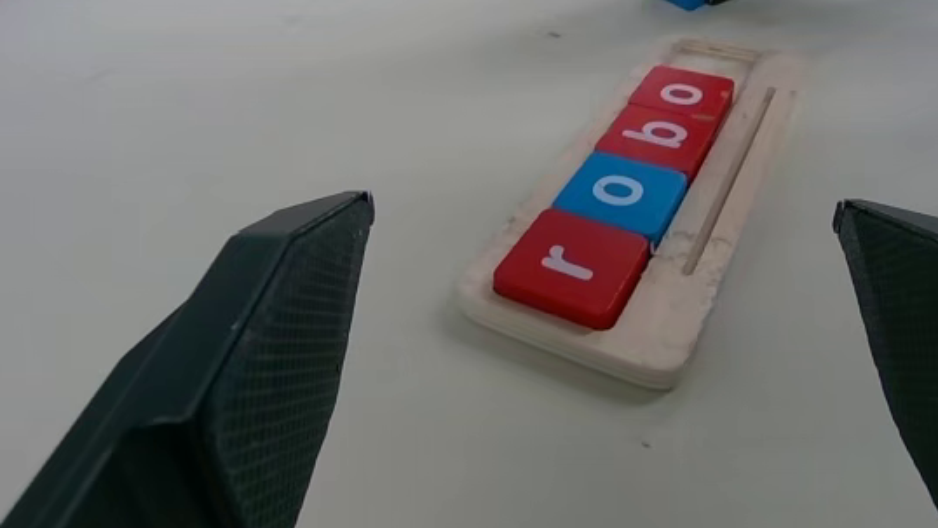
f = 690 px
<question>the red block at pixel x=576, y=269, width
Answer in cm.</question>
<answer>Approximately 3.4 centimetres.</answer>
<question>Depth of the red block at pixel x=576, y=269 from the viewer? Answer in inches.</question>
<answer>I'd estimate 7.2 inches.</answer>
